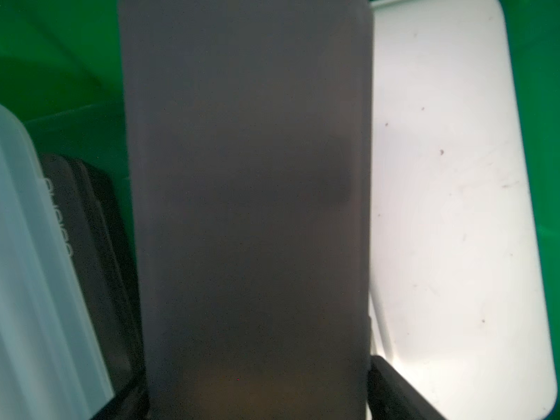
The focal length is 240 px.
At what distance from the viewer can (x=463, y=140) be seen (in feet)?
0.365

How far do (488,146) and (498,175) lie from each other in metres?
0.013

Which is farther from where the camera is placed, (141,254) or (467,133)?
(467,133)

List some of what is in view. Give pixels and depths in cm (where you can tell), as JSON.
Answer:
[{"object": "white case", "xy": [446, 182], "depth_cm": 11.2}, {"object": "dark grey pencil case", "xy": [245, 200]}]

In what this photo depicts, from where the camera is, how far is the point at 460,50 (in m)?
0.109

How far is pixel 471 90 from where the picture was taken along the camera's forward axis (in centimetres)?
11.1

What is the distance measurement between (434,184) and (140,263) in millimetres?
124

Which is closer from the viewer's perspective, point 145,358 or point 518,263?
point 145,358

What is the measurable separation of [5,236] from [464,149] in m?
0.203

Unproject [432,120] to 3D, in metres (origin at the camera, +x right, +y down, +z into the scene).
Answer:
(0.068, -0.037, 0.110)

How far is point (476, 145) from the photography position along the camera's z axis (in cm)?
11.2

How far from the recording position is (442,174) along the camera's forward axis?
11.1cm

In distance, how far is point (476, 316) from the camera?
0.387ft

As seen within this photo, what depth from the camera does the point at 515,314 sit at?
119 millimetres

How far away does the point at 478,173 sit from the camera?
0.113 m

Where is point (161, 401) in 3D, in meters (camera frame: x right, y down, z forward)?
(-0.037, 0.056, 0.070)

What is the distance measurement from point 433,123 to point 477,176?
0.102ft
